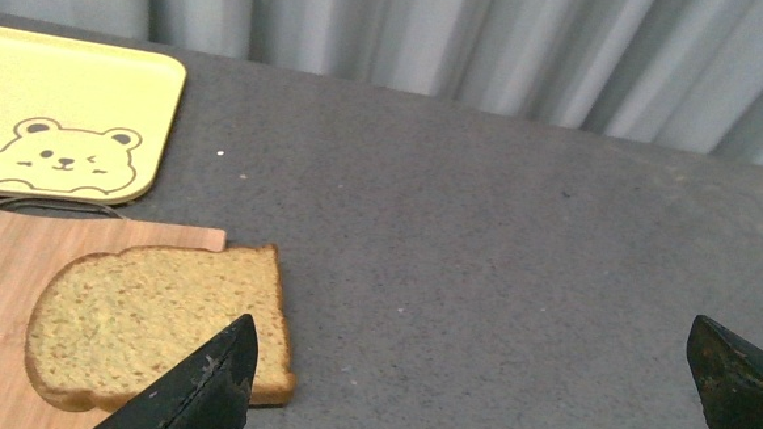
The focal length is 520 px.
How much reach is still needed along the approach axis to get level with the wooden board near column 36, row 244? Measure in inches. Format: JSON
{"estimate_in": 8.6}
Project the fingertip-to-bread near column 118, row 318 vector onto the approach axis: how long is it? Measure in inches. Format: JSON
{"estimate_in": 6.5}
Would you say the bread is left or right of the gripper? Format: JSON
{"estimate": "left"}
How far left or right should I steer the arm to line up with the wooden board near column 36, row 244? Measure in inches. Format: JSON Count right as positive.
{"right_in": -10.7}
